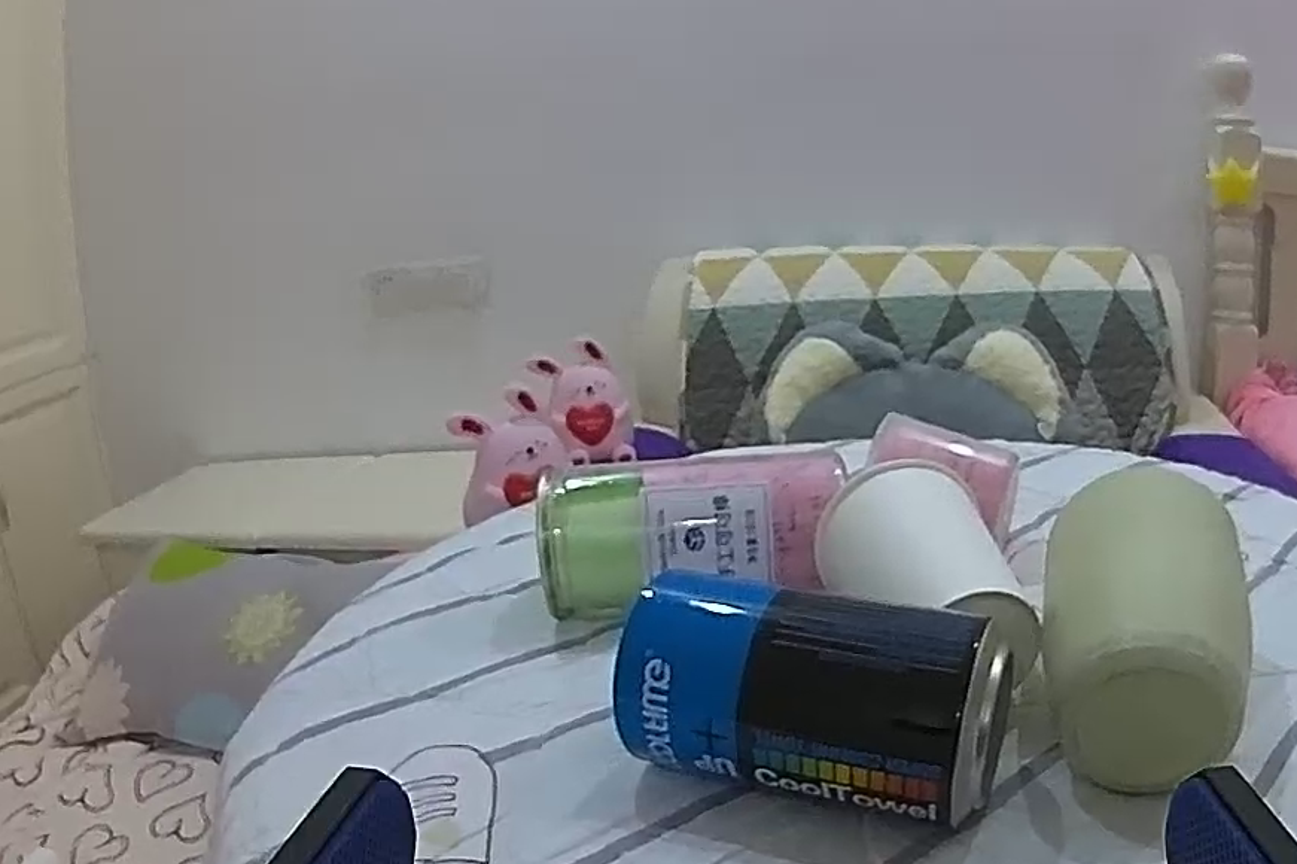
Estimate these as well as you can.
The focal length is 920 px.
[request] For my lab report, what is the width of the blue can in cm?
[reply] ~5.9 centimeters
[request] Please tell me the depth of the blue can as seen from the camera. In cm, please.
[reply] ~24.5 centimeters
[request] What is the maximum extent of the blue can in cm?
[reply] ~11.5 centimeters
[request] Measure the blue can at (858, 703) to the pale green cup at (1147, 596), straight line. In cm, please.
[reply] ~9.4 centimeters
